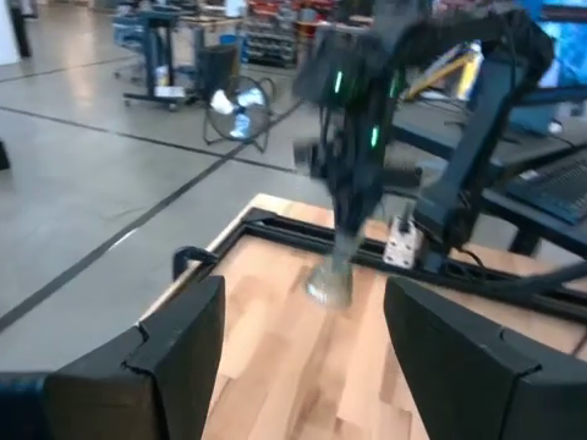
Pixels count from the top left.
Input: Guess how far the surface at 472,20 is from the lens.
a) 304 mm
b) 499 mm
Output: b)
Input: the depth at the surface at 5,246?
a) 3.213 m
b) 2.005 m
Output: b)
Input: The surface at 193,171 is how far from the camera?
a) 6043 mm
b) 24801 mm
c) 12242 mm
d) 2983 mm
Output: d)
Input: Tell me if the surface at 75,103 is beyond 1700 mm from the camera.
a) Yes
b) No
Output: a)
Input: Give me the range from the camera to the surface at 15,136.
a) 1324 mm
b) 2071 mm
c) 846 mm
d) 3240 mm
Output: d)
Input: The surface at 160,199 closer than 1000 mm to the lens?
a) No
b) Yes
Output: a)
